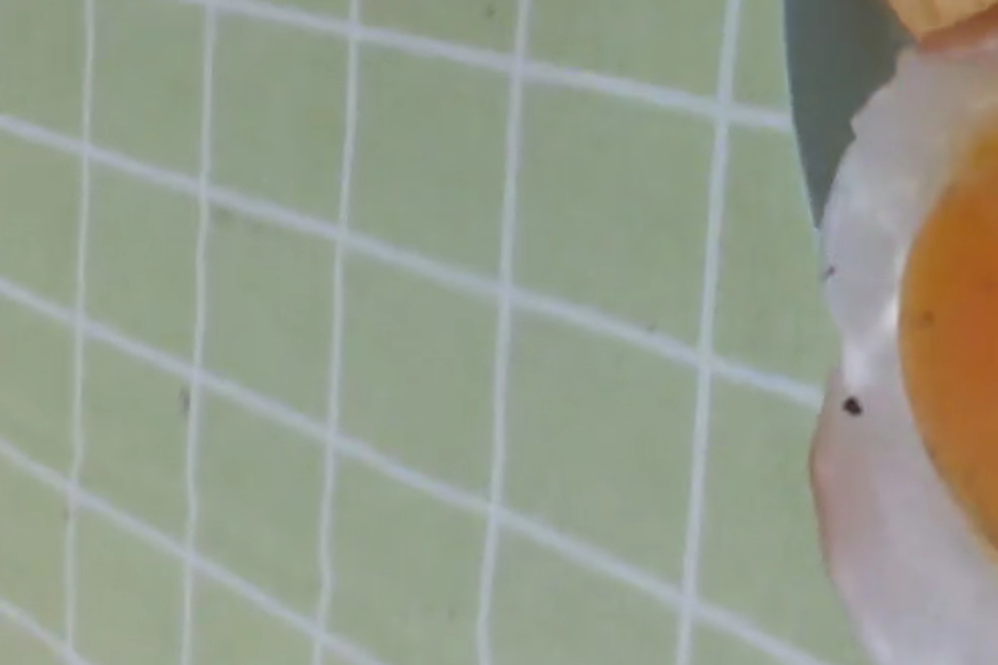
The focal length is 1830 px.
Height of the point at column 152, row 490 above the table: 0.0 in
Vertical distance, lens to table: 8.4 in
